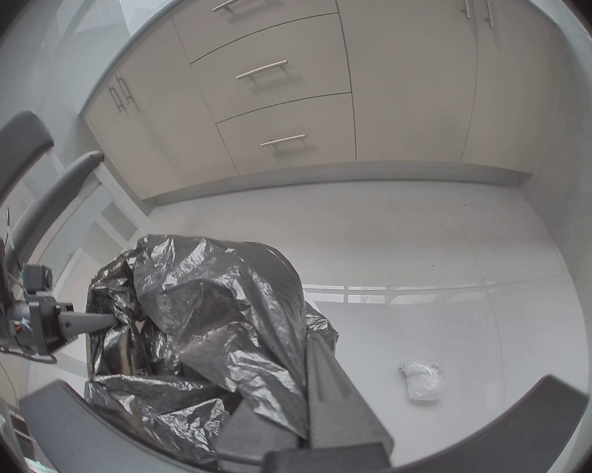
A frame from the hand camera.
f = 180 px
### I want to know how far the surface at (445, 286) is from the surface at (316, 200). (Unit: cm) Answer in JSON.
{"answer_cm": 48.4}

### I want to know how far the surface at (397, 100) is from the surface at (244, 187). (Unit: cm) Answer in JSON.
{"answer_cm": 69.1}

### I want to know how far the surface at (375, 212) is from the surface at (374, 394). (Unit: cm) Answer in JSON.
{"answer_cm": 48.2}

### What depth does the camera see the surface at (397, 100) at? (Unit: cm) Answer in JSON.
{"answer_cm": 37.9}

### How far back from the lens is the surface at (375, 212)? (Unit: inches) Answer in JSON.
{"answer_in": 21.1}

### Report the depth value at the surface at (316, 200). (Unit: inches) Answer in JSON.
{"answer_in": 25.3}

